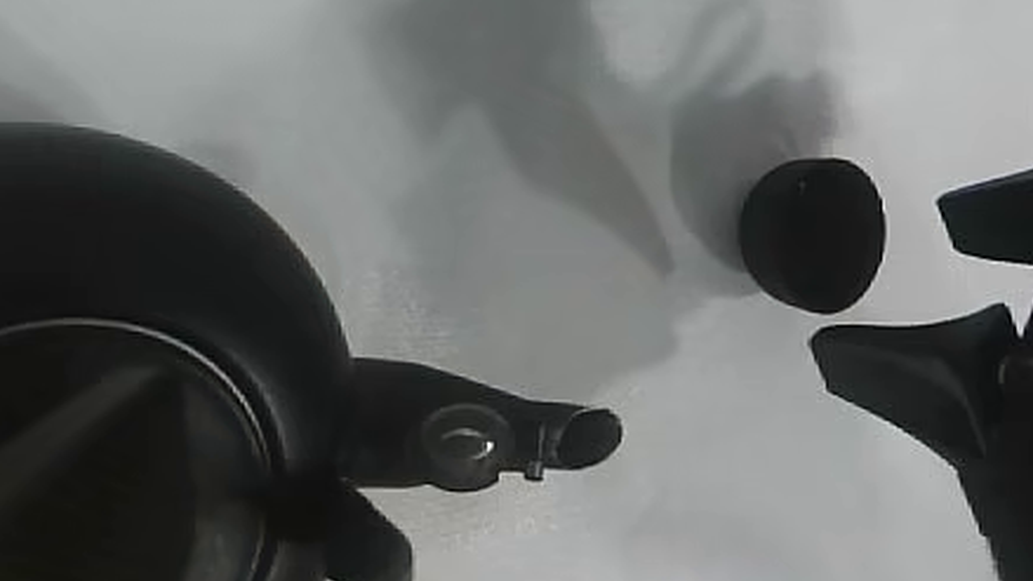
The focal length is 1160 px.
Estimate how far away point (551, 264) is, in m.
0.36
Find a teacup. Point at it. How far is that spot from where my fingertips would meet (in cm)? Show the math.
Where the fingertips would meet: at (585, 449), depth ≈ 12.1 cm
Teacup: at (812, 234), depth ≈ 37.8 cm
Forward = object depth − fingertip depth = 37.8 − 12.1 = 25.7 cm
Right of the fingertips ≈ 7.4 cm
Down from the fingertips ≈ -0.2 cm
Total distance = √(forward² + right² + down²) = √(25.7² + 7.4² + (-0.2)²) = 26.7 cm
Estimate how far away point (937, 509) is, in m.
0.45
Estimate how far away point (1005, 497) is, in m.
0.12
